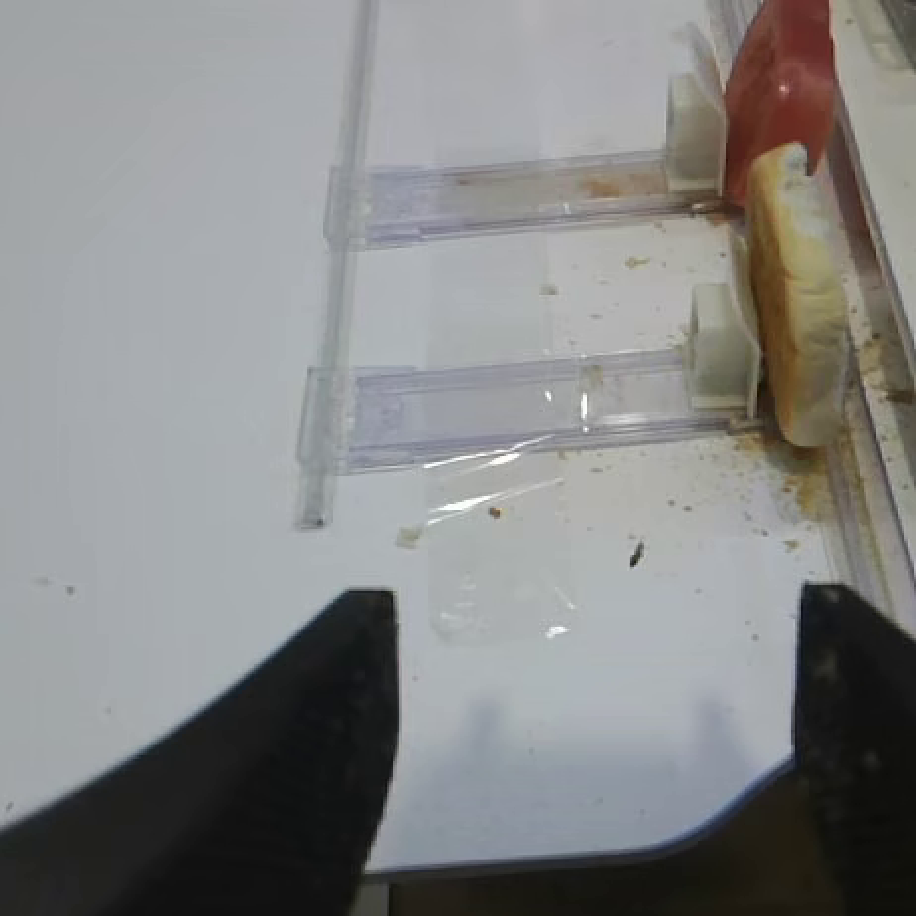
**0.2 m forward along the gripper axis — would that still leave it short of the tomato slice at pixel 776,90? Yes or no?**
yes

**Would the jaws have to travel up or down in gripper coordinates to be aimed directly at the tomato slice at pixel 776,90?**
up

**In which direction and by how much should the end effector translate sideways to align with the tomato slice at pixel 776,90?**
6.4 cm to the right

